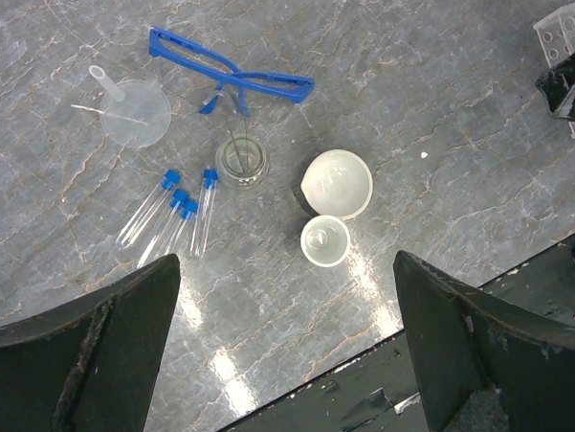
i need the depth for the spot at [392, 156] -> Approx. 37.9 centimeters.
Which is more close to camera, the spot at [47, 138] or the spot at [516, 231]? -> The spot at [47, 138].
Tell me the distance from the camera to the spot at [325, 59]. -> Approx. 37.2 centimeters.
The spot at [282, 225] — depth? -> Approx. 36.4 centimeters.
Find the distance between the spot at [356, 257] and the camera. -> Approx. 37.3 centimeters.
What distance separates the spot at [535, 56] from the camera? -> Approx. 40.2 centimeters.
